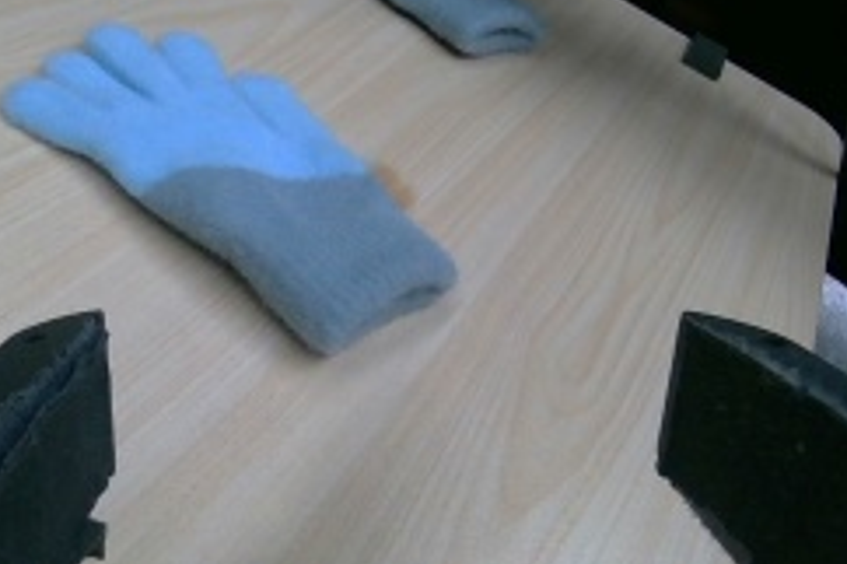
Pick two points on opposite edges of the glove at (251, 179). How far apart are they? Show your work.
True span: about 13.1 cm
Opposite edges: (79, 51), (421, 307)
Span in pixels = sqrt((421 - 79)^2 + (307 - 51)^2) = 427 px
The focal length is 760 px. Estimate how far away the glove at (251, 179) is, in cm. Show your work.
Distance = focal length * true span / span in pixels = 760 * 13.1 / 427 = 23.3 cm
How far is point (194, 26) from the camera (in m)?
0.28
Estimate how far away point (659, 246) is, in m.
0.28
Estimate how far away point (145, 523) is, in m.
0.15
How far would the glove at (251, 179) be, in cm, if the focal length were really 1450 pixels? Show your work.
Distance = focal length * true span / span in pixels = 1450 * 13.1 / 427 = 44.5 cm
